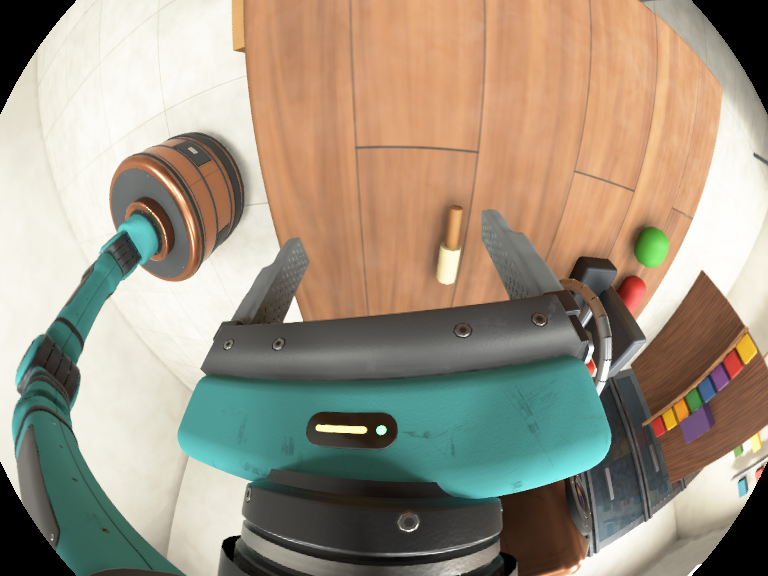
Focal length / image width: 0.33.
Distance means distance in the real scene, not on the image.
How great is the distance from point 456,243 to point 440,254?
0.03 meters

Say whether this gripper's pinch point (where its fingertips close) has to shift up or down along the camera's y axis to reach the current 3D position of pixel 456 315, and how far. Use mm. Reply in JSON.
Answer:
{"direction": "down", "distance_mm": 38}

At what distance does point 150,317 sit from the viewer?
1.82 metres

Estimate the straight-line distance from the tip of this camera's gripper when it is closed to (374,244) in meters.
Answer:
0.17

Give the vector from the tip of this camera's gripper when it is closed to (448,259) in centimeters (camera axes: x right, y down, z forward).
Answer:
(7.4, -0.3, 14.5)

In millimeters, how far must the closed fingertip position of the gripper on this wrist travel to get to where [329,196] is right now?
160

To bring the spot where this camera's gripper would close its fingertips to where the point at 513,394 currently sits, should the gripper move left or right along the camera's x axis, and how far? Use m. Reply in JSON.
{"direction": "right", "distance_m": 0.023}

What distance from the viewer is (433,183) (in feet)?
0.85

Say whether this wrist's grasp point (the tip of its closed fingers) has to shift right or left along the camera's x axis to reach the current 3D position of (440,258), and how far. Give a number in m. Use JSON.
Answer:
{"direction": "right", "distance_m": 0.066}

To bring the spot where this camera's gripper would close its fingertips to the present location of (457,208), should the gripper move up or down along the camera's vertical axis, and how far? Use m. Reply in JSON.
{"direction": "up", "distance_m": 0.056}

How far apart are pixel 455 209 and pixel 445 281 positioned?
0.10 metres

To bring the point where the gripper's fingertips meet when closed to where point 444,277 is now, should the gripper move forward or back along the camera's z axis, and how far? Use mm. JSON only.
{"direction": "forward", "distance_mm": 164}

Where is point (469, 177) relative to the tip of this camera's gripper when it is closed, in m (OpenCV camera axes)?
(0.091, -0.090, 0.101)

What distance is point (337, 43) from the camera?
16.0 centimetres

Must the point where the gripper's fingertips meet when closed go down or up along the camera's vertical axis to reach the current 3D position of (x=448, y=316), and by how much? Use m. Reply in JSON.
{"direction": "down", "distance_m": 0.039}

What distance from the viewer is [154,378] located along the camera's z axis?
7.589 feet

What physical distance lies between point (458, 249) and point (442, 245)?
0.065 ft

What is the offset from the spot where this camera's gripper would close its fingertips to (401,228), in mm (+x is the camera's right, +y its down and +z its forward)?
(18, -40, 149)

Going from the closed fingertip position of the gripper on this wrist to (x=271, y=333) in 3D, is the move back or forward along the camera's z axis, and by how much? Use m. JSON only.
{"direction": "back", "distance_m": 0.078}

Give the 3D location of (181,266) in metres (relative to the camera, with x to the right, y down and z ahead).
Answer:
(-0.814, -0.086, 0.792)
